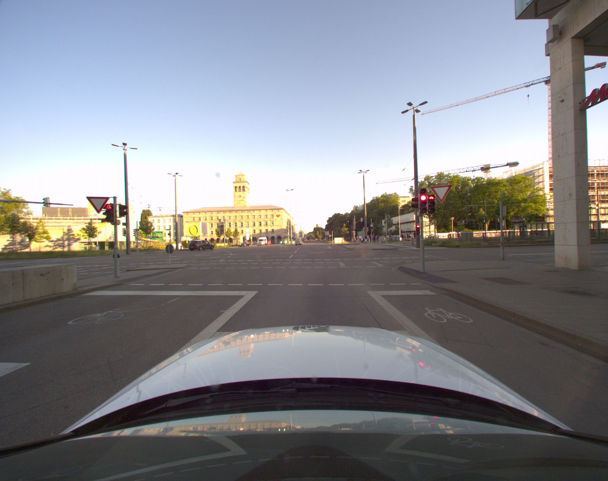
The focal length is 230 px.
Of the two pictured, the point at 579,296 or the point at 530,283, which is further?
the point at 530,283

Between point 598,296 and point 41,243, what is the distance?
94.9 metres

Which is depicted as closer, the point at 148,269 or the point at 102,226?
the point at 148,269

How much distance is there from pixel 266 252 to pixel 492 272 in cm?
2033

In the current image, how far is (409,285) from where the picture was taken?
7.43 meters

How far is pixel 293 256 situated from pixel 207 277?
1027cm

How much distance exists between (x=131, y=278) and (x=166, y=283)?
8.37 ft

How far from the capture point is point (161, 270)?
39.6 ft

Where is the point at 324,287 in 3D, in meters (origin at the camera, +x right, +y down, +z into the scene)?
(0.53, 1.53, 7.25)

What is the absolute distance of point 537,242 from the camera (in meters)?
23.7

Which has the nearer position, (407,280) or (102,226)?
(407,280)

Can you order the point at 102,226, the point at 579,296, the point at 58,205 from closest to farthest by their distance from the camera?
1. the point at 579,296
2. the point at 58,205
3. the point at 102,226

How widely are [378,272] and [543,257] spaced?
1142 centimetres

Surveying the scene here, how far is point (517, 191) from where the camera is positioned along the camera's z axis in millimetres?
63351

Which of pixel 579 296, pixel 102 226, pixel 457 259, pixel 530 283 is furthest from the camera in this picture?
pixel 102 226

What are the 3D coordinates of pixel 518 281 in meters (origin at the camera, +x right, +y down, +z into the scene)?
(6.95, 1.37, 7.53)

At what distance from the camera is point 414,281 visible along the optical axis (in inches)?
320

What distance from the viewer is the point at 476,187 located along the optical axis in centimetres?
7095

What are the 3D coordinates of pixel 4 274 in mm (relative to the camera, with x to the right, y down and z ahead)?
(-6902, 802, 5165)

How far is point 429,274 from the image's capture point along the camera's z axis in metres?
9.21

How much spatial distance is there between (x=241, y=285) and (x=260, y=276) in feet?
5.53

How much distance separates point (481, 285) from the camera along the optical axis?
6.90 metres

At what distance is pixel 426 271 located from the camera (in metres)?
10.1
